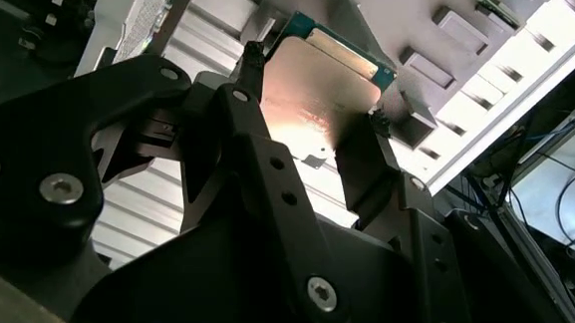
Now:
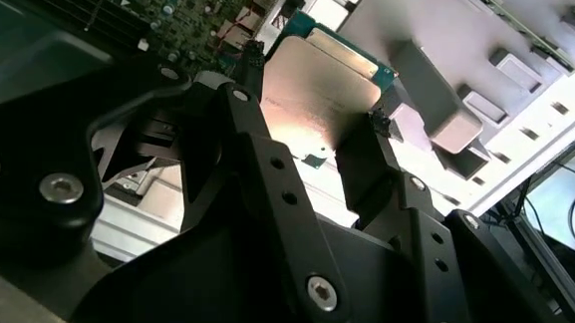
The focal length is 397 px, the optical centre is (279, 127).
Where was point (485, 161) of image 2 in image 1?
[431, 129]
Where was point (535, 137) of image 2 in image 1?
[489, 106]
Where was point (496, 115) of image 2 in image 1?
[443, 80]
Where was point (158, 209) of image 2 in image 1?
hidden
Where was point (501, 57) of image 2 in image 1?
[443, 15]
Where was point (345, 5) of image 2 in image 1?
out of view
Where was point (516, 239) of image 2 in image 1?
[499, 230]
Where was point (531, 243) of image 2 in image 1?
[515, 235]
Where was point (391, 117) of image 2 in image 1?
hidden
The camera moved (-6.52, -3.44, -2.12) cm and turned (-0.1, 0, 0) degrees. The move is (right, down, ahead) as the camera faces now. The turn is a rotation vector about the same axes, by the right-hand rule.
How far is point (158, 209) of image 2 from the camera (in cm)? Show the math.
Match in image 1: hidden, so can't triangulate
Depth by eye ≈ 27.1 cm
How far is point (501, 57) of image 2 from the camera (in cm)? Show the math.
Match in image 1: (443, 15)
Lens distortion: small
Corrected for the turn = (443, 15) rotated by (0.1, 0, 0) degrees = (443, 14)
Shift in x = 443 - 501 = -58 px
Pixels from centre = 443 - 279 = 164 px
Depth = (focal length * move right - pixels from centre * move ahead) / shift = (397 * (-6.52) - 164 * (-2.12)) / (-58) = (-2588.44 - (-347.68)) / (-58) = -2240.76 / (-58) = 38.6 cm
